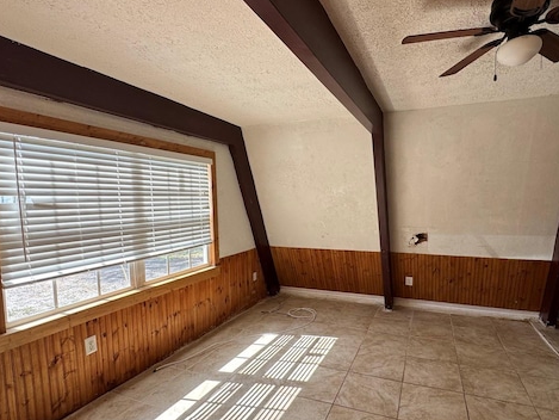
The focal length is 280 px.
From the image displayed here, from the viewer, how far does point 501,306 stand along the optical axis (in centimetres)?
300

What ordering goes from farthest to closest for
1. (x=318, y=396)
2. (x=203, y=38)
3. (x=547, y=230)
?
1. (x=547, y=230)
2. (x=318, y=396)
3. (x=203, y=38)

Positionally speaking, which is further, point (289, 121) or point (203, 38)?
point (289, 121)

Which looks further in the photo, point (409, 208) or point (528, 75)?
point (409, 208)

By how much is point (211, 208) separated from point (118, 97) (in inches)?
55.7

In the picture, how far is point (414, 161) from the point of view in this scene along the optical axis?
2.78 meters

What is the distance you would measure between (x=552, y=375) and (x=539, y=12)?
2699 millimetres

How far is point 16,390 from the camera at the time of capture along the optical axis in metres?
1.88

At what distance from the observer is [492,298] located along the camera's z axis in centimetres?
301

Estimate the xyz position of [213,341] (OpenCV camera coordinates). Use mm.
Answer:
(-667, 1434, 3055)

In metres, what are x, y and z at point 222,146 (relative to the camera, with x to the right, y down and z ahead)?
(-0.63, -0.75, 3.46)

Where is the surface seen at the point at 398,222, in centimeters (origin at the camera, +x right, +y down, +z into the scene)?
(147, 16, 315)

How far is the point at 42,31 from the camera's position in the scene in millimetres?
1681

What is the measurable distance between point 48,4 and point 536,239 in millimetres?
4163

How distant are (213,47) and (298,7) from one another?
72 centimetres

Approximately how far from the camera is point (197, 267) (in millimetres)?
3266

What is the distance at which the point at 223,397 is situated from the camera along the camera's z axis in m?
2.16

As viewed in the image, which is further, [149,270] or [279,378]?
[149,270]

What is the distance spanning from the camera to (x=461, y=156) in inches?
101

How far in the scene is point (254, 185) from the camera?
12.2ft

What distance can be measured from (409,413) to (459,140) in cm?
241

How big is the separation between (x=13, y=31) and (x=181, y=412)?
250cm

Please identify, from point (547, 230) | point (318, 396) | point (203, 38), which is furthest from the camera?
point (547, 230)
